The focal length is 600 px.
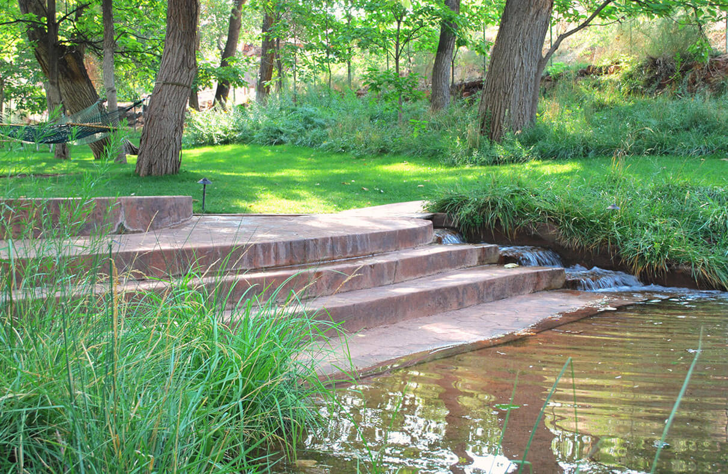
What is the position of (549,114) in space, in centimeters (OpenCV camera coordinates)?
(385, -254, 1246)

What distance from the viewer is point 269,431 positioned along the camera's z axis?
2459 mm

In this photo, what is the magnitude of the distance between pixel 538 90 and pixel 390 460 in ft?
34.4

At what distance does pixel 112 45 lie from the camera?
989 centimetres

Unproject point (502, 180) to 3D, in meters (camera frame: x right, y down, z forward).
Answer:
(1.60, -0.65, 6.96)

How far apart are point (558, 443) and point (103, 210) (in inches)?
142

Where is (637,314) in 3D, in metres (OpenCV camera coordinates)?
(2.17, 0.62, 4.77)

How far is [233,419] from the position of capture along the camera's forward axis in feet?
7.43

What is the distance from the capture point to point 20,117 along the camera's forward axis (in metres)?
4.69

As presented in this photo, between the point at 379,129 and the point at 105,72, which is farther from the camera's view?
the point at 379,129

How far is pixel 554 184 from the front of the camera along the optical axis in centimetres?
703

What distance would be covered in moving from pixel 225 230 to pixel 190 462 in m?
3.38

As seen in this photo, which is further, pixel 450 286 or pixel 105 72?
pixel 105 72

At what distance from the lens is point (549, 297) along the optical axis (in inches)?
214

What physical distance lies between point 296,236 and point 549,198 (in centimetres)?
311

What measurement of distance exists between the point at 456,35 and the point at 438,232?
9.28 meters

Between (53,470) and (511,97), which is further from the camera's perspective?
(511,97)

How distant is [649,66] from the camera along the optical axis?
47.6 ft

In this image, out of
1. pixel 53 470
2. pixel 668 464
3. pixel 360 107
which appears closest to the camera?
pixel 53 470

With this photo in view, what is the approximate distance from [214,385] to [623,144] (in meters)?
9.60

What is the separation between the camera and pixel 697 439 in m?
2.49

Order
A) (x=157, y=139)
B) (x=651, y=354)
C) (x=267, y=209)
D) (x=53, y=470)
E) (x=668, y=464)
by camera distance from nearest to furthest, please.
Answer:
1. (x=53, y=470)
2. (x=668, y=464)
3. (x=651, y=354)
4. (x=267, y=209)
5. (x=157, y=139)

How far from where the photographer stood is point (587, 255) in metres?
6.39
